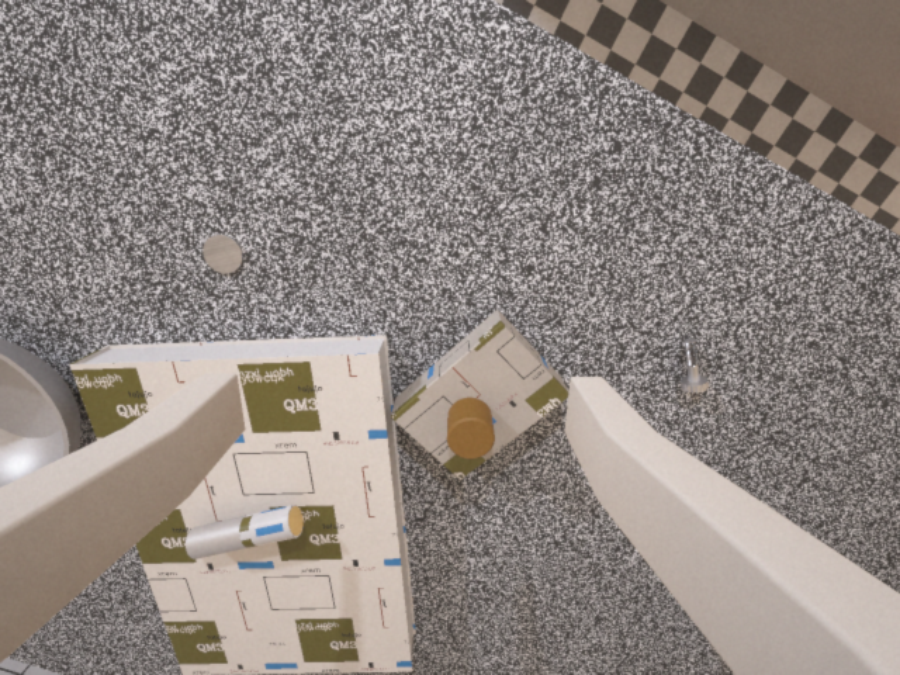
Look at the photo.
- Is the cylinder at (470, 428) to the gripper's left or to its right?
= right
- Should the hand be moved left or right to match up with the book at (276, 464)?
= left
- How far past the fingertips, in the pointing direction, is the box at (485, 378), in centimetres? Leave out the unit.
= 12.3
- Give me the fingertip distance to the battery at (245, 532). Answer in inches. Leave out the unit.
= 8.0
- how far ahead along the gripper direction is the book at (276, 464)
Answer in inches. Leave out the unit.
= 4.9
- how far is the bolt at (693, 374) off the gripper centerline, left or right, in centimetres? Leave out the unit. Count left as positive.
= -15.3
